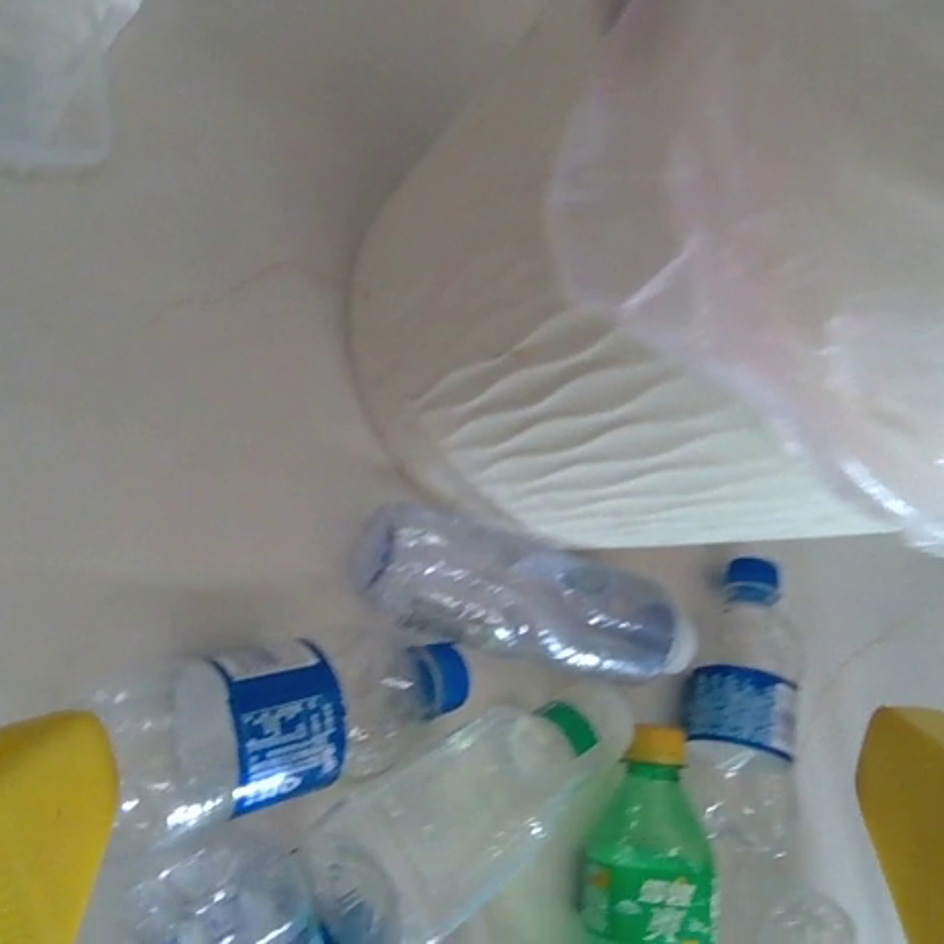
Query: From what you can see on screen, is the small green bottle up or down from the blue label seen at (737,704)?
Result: down
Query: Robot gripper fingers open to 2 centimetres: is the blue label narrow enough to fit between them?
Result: no
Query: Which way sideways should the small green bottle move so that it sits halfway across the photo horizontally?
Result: left
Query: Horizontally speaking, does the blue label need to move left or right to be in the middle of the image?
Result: left
